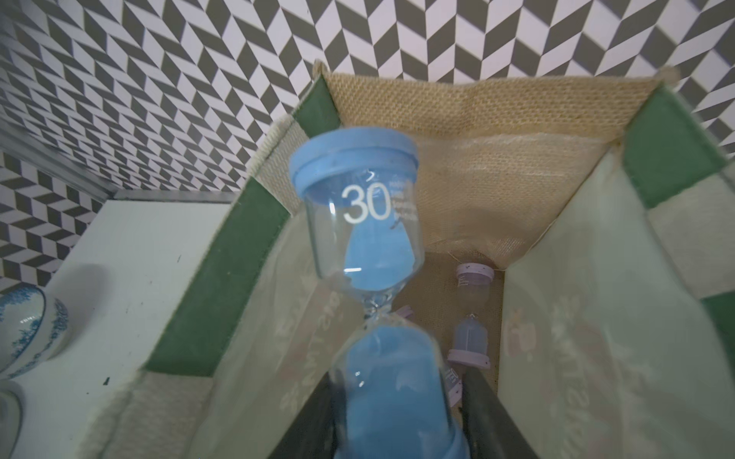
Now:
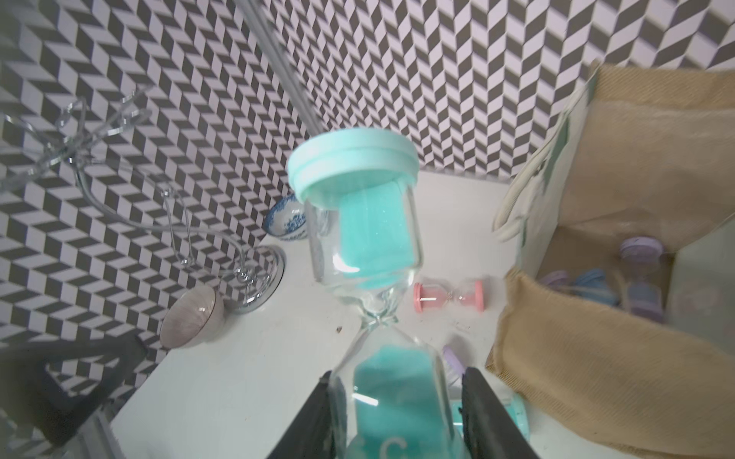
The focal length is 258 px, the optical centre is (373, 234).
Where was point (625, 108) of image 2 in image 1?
hidden
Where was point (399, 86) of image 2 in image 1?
[136, 96]
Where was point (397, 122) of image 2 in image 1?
[171, 144]
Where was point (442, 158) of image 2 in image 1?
hidden
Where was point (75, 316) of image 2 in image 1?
out of view
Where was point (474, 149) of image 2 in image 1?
hidden
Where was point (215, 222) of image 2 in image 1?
out of view
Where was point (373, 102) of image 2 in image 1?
[119, 120]
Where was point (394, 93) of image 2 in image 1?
[137, 105]
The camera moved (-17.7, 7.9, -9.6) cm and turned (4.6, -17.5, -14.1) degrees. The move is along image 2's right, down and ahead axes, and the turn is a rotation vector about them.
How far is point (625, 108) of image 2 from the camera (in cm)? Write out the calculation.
Same point in image 1: hidden, so can't triangulate
Depth by eye ~ 24.5 cm
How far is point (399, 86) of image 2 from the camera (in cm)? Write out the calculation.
Same point in image 1: (136, 96)
Lens distortion: small, but non-square pixels can throw off triangulation
Depth by eye ~ 46.8 cm
